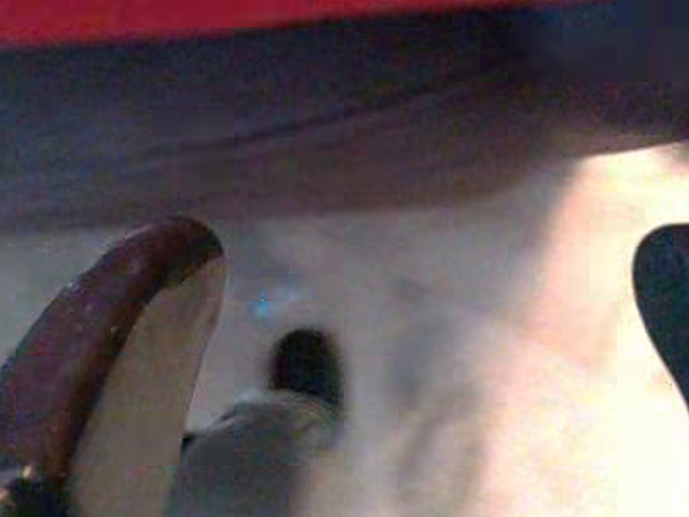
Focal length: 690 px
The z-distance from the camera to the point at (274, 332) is 62.5 centimetres.
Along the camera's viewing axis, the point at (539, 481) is 63.0 centimetres out.
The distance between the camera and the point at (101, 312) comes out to 7.0 centimetres.
